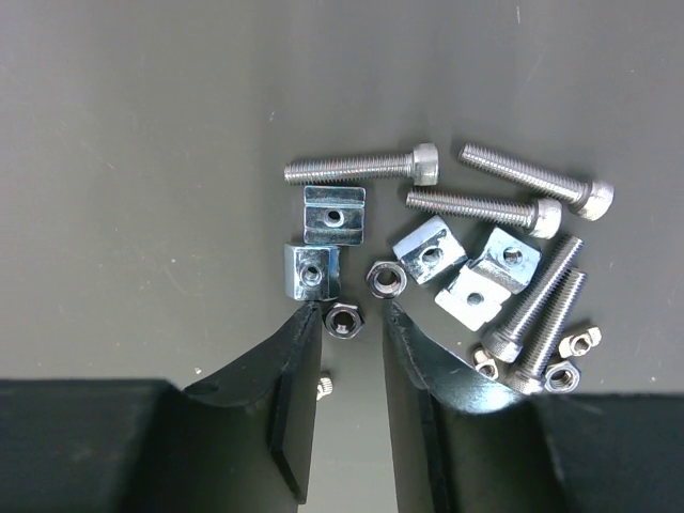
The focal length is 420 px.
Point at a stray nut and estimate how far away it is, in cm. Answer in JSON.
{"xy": [578, 342], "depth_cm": 15.0}
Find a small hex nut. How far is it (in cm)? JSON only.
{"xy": [561, 376], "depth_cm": 15.6}
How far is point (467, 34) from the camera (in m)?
0.12
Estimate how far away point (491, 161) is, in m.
0.13
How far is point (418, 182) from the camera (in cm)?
12.9
